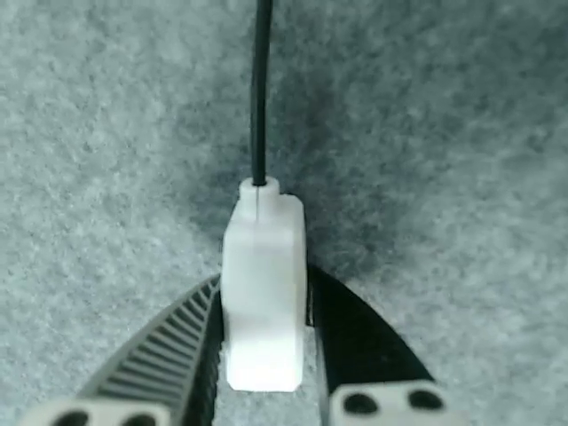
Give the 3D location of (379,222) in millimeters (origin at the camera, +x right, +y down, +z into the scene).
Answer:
(27, 2, 113)

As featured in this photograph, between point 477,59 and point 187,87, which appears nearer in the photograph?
point 477,59

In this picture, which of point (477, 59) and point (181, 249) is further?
point (181, 249)

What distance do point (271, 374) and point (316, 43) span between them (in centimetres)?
8.8

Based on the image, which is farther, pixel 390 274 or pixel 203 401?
pixel 390 274

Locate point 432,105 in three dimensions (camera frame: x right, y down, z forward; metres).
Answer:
(0.036, -0.026, 0.097)

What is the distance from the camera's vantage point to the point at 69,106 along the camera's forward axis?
128 millimetres

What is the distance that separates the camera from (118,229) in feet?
0.465

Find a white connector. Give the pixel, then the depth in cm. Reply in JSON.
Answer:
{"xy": [264, 248], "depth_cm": 9.9}

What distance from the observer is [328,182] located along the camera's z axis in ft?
0.368

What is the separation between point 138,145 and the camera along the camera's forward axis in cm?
12.6

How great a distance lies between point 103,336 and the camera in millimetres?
167

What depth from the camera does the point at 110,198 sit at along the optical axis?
0.451 feet

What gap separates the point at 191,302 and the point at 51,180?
0.076 metres

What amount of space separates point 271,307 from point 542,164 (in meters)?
0.074

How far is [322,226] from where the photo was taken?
118mm

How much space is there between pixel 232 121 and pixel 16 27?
0.076m

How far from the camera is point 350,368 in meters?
0.083
